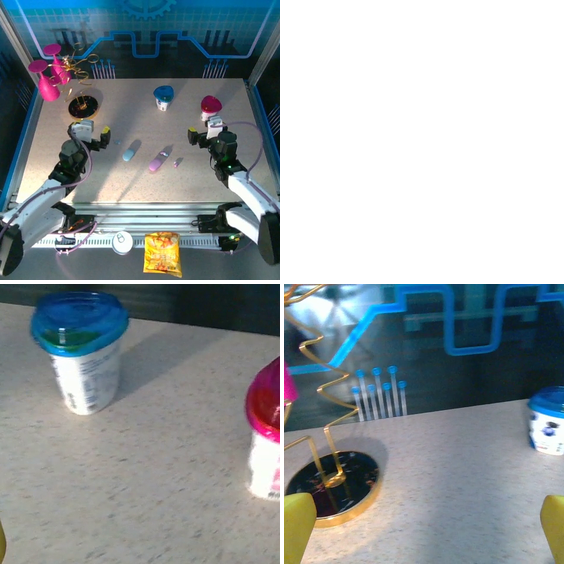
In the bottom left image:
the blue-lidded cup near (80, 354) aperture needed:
82 millimeters
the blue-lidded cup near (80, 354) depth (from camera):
307 millimeters
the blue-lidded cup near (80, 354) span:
124 millimeters
